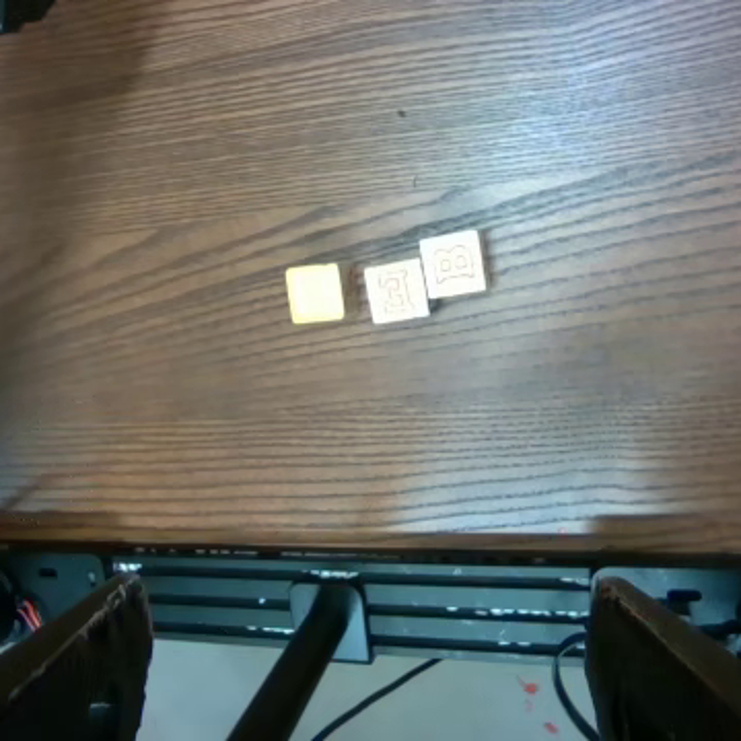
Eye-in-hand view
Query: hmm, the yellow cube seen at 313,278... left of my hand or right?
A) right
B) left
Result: B) left
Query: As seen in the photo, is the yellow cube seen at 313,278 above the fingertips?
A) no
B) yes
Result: B) yes
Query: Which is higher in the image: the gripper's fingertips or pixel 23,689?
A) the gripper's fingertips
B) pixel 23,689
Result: A) the gripper's fingertips
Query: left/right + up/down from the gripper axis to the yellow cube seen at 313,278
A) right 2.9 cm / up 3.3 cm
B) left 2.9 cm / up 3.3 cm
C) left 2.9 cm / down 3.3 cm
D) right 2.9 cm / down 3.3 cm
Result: C) left 2.9 cm / down 3.3 cm
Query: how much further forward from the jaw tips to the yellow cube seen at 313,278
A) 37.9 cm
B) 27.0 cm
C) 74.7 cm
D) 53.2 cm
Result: B) 27.0 cm
